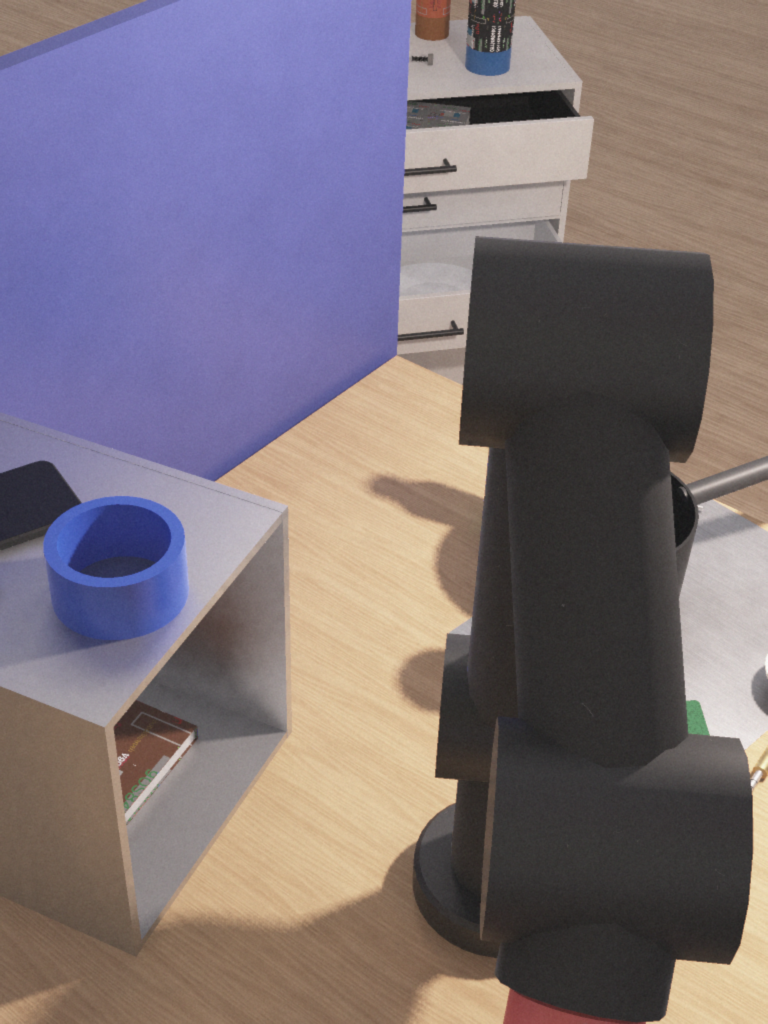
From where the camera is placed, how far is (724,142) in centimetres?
368.2

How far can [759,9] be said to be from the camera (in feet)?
14.415

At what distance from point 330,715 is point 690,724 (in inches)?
12.01

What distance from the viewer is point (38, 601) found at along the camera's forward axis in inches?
39.56

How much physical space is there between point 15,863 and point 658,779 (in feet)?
2.007

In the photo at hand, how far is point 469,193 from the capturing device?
2.510 m

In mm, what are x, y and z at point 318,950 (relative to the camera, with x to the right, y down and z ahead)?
(-49, 325, 1086)

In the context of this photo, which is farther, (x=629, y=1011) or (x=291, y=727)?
(x=291, y=727)

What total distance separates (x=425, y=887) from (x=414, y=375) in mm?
725

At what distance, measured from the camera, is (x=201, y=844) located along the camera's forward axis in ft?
3.761

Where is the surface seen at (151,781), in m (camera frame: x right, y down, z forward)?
(-0.186, 0.216, 1.174)

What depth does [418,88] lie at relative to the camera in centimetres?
239.8

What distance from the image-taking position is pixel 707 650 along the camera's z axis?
1.340m

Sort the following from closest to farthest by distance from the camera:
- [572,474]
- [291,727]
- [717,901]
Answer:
[717,901] → [572,474] → [291,727]

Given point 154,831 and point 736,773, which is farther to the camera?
point 154,831

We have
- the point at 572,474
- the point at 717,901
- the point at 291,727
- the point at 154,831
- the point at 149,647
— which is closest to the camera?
the point at 717,901

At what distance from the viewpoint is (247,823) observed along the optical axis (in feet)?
3.852

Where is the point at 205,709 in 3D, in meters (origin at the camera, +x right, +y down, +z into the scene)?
(-0.153, 0.169, 1.256)

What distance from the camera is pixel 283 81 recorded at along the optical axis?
4.414 feet

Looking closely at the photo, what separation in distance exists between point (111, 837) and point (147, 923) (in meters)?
0.130

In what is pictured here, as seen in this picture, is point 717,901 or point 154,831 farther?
point 154,831

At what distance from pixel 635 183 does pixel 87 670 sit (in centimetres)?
280.6

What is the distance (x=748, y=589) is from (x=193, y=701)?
541 millimetres
